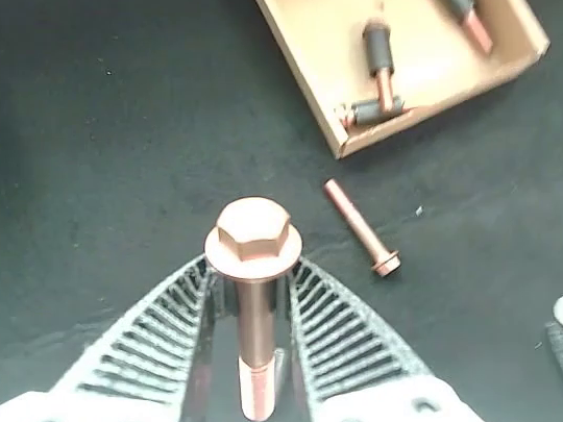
(1) I need to know if the loose bolt located at column 360, row 228 is closer than 60 centimetres to the camera. True or false?
Solution: true
(2) How far apart, point to point, are the copper bolt located at column 250, row 308 and the loose bolt located at column 360, row 228? Round it.
Solution: 20 centimetres
(3) Which has the lower depth value, the copper bolt located at column 250, row 308 or the spot at column 96, row 89?
Solution: the copper bolt located at column 250, row 308
(4) Quick one: depth of the spot at column 324, row 117? Round it.
Solution: 30 centimetres
(5) What is the direct line distance between the spot at column 528, row 140 and the spot at column 18, row 407? Round it.
Solution: 34 centimetres
(6) Measure the straight-line distance from the spot at column 129, row 306 to the spot at column 192, row 340. Round it.
Solution: 24 centimetres
(7) Kindly provide the distance between the spot at column 451, row 125 and the spot at column 96, row 89. Round it.
Solution: 25 centimetres
